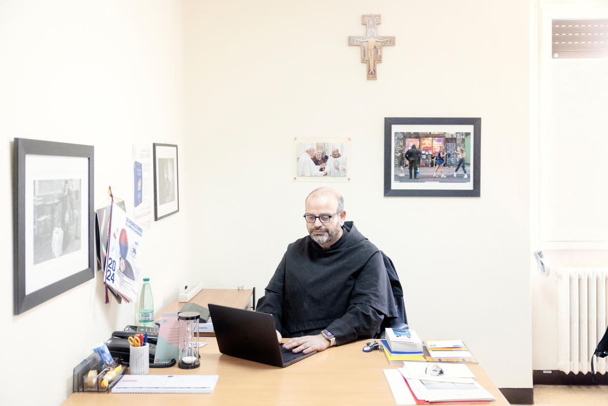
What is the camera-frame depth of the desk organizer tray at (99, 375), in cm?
179.9
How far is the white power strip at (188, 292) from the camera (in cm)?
321.1
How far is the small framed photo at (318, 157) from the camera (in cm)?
355.1
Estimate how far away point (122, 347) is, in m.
2.02
